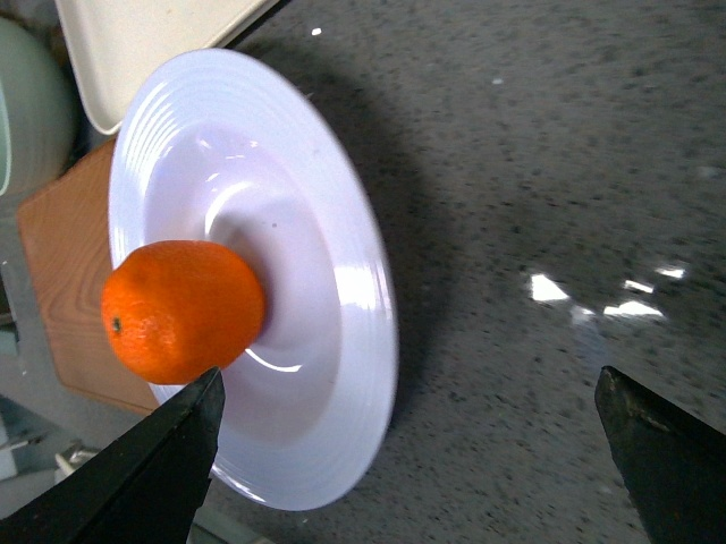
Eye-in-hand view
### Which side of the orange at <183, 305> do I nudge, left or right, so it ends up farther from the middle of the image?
right

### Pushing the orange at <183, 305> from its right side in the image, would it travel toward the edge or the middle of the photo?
the edge

